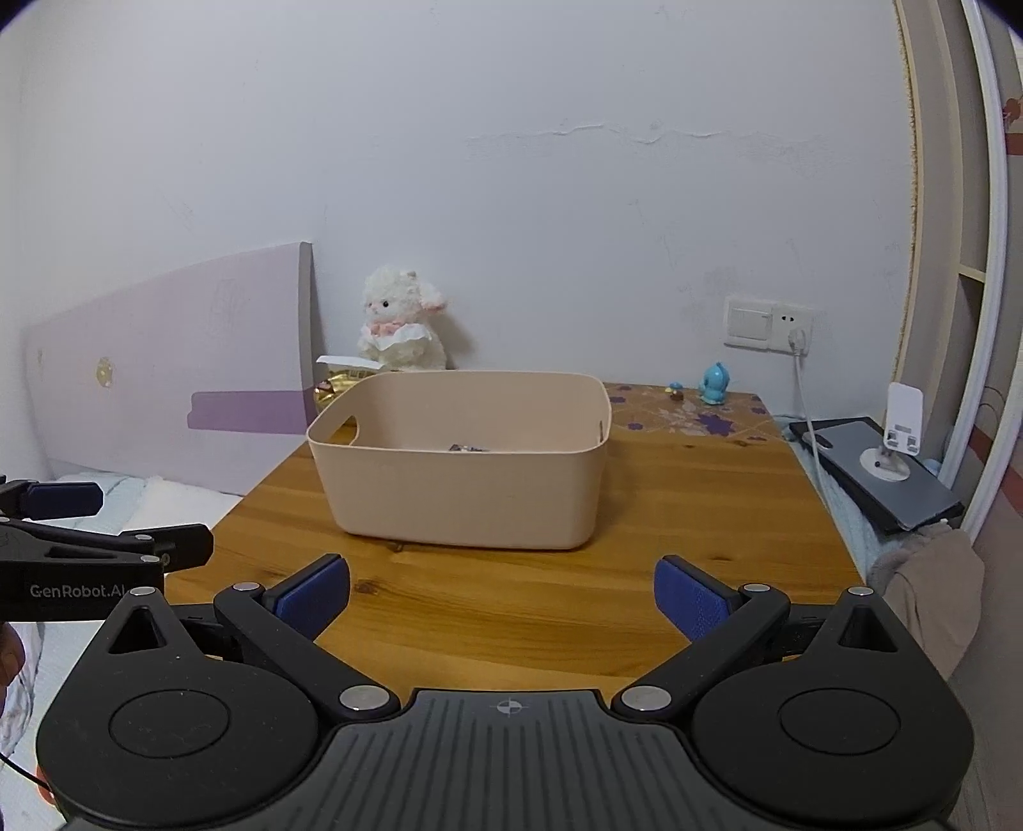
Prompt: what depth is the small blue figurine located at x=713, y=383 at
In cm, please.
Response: The small blue figurine located at x=713, y=383 appears at a camera distance of 74.7 centimeters.

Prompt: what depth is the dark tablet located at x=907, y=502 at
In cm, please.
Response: The dark tablet located at x=907, y=502 appears at a camera distance of 53.9 centimeters.

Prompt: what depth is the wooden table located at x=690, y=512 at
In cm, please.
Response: The wooden table located at x=690, y=512 appears at a camera distance of 50.5 centimeters.

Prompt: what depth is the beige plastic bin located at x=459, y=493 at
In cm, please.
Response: The beige plastic bin located at x=459, y=493 appears at a camera distance of 41.8 centimeters.

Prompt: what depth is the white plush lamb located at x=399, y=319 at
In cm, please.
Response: The white plush lamb located at x=399, y=319 appears at a camera distance of 76.4 centimeters.

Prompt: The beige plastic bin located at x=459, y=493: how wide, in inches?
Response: For the beige plastic bin located at x=459, y=493, the width is 10.6 inches.

